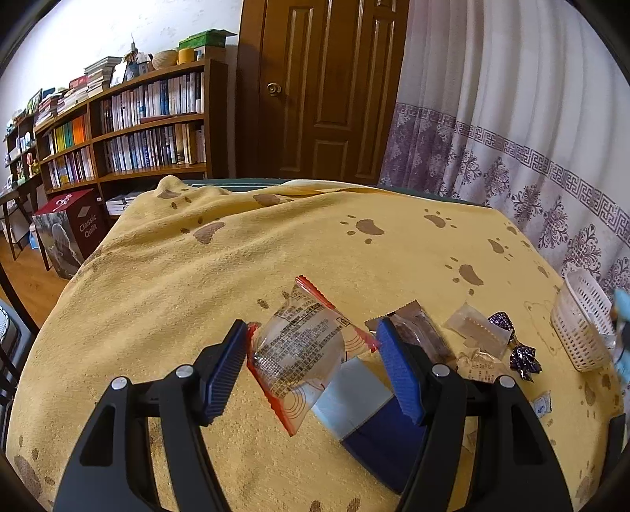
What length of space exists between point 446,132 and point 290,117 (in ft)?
2.520

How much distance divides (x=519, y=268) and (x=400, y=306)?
0.286 meters

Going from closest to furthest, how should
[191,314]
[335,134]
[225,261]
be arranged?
[191,314], [225,261], [335,134]

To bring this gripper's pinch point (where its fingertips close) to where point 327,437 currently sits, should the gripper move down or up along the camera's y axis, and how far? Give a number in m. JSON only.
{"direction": "down", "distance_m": 0.091}

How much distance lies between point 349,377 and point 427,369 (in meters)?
0.099

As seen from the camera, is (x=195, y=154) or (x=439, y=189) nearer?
(x=439, y=189)

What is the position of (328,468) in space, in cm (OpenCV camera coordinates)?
(1.0, 14.1, 11.9)

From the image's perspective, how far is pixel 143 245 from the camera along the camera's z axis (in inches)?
9.53

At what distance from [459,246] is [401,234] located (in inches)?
4.11

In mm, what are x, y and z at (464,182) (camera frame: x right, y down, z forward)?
(492, -249, 647)

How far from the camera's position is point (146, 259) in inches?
9.11

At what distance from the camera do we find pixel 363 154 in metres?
1.228

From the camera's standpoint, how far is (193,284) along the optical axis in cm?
22.0

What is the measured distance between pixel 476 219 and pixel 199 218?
51.5 cm

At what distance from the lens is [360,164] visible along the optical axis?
4.144 feet

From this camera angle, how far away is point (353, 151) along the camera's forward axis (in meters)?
1.217

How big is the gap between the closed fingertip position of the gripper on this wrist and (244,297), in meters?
0.114

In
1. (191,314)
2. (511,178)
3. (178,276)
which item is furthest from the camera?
(511,178)

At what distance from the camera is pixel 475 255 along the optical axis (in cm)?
32.6

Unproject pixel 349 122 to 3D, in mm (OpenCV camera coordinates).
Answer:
(192, -723, 1120)

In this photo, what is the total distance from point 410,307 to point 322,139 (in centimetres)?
117.5

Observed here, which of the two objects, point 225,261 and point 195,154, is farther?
point 195,154

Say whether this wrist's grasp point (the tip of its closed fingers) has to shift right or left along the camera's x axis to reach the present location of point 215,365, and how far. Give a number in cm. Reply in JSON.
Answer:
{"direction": "left", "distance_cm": 3.4}

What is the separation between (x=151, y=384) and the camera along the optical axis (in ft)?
0.214

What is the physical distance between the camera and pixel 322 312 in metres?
0.112

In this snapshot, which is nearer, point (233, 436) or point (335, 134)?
point (233, 436)

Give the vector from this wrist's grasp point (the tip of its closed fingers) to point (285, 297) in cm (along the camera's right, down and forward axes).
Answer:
(-2.6, 0.2, 10.3)
